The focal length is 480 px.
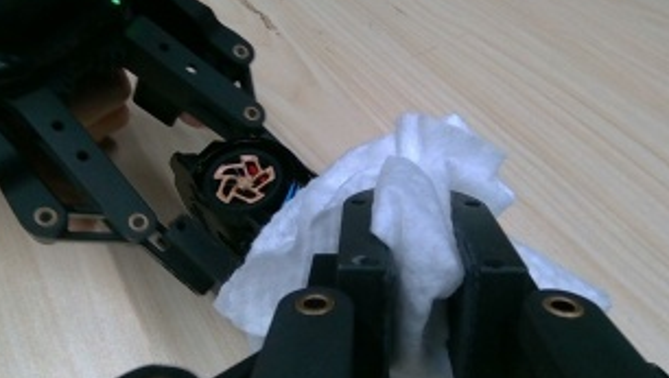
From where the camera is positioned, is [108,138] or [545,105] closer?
[108,138]

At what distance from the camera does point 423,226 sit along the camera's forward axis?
3.19 inches

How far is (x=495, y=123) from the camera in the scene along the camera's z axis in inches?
9.52

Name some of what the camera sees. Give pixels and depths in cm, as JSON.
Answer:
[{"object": "car", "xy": [243, 182], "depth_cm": 13.5}, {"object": "crumpled white wipe", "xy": [425, 156], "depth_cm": 10.5}]

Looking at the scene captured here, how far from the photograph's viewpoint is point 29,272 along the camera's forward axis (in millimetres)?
185

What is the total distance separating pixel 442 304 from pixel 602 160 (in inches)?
7.28

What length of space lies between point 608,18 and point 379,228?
0.32 m

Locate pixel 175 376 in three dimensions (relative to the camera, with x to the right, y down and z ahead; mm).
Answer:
(-19, 23, 60)

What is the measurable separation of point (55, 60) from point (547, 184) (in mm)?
196

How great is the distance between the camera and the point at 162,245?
0.14 meters

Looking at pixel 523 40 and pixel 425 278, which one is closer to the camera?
pixel 425 278

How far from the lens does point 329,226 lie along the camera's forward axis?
9.2 cm

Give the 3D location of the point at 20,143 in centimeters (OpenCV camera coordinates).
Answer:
(-8.8, -1.3, 13.9)

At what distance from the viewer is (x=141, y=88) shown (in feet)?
0.57

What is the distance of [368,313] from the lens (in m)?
0.07

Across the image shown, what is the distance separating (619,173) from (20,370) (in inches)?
10.11

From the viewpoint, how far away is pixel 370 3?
1.042 feet

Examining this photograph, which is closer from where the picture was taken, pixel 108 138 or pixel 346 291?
pixel 346 291
